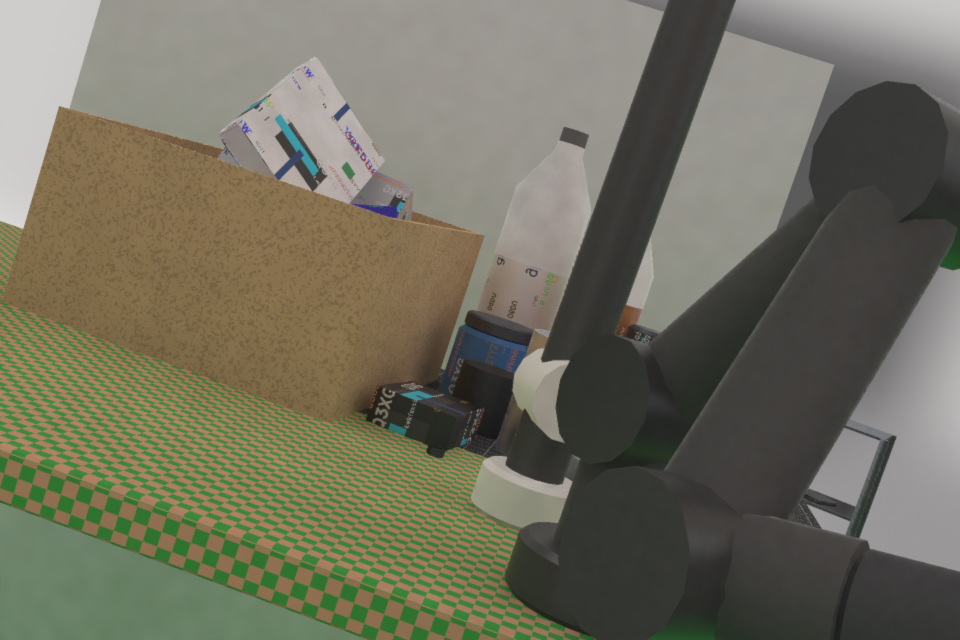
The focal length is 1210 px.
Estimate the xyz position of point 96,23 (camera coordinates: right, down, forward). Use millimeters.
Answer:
(-555, -429, 1745)

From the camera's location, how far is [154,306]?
0.98 meters

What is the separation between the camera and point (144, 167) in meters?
0.98

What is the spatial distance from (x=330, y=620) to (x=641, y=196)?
1.167ft

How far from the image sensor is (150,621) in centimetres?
178.7

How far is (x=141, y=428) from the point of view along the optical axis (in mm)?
770

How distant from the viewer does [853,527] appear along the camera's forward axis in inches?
94.15

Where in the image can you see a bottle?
[540, 238]

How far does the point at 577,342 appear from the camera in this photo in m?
0.82

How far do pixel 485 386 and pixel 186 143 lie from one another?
15.90 inches

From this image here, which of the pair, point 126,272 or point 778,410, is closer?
point 778,410

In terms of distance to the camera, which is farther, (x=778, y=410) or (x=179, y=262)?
(x=179, y=262)

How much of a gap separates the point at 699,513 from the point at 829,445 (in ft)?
0.27

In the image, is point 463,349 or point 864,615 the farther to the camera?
point 463,349

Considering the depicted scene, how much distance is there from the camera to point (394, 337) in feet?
3.54

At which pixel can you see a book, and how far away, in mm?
[305,136], 1132 mm

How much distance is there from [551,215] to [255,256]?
0.43 meters

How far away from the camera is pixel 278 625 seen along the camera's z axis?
176.4 cm

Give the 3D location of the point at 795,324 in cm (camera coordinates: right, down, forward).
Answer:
(13.7, 0.2, 52.5)
